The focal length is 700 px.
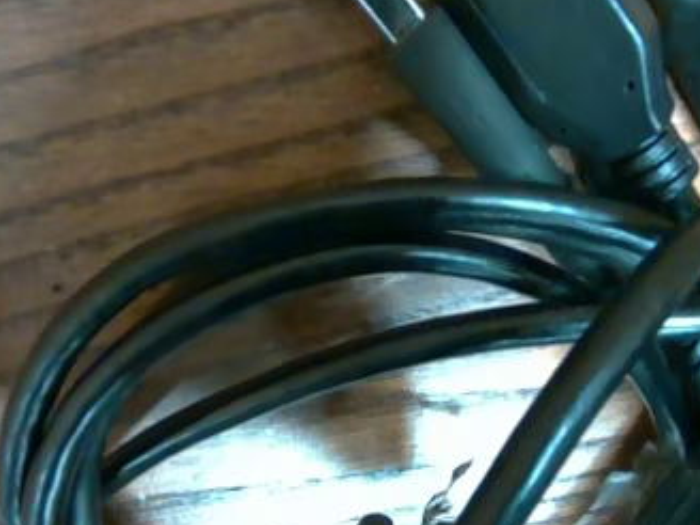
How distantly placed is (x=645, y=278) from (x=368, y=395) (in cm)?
4.5

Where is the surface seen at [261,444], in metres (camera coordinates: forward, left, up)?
(0.101, 0.013, -0.027)

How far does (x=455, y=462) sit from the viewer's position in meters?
0.104

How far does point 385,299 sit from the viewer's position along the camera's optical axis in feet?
0.310

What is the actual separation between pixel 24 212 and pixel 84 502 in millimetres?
37

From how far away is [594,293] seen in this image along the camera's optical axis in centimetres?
8.8

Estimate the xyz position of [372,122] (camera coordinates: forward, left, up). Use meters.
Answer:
(0.087, -0.003, 0.017)

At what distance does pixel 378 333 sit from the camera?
88 mm

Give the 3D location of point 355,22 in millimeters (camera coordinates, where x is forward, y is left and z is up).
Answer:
(83, -1, 28)

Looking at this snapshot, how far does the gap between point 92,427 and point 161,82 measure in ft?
0.138

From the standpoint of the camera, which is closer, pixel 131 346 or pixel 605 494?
pixel 131 346

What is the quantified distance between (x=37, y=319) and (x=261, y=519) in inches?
1.70

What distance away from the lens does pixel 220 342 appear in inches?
3.73

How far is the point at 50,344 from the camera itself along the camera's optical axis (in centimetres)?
8.5

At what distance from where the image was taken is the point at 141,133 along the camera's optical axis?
0.086 m

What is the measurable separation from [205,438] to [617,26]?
0.234 ft

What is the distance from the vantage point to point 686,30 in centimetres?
8.0

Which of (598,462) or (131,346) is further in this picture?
(598,462)

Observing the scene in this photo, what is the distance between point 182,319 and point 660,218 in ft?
0.192

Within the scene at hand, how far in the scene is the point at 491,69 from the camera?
7.9 centimetres

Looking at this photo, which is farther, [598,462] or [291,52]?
[598,462]
